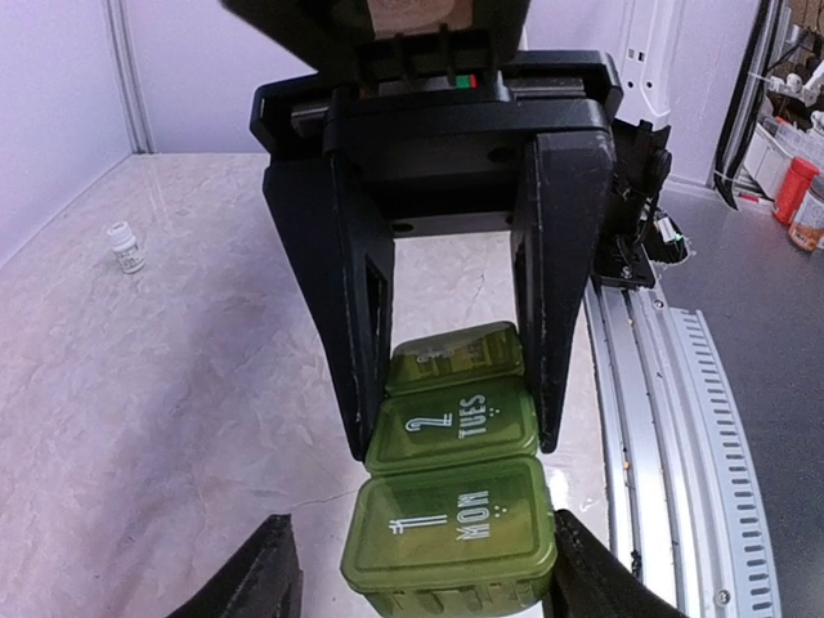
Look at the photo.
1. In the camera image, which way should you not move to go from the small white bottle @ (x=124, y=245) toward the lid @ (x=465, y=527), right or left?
left
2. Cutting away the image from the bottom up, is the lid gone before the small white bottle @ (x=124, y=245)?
yes
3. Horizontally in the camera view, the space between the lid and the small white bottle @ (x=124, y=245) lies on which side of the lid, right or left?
left
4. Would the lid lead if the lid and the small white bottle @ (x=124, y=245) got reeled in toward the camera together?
yes
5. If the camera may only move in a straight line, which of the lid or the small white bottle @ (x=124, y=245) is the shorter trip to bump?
the lid
